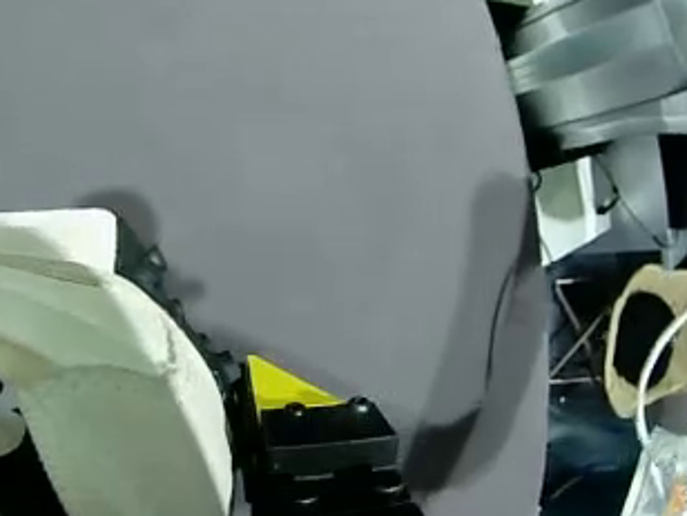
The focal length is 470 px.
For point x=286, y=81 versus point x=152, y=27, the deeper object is point x=286, y=81.
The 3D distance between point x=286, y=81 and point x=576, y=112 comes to seven hundred fifteen millimetres.
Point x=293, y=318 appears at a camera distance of four hundred fifty-four millimetres.
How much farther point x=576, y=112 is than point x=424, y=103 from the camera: three hundred forty millimetres.
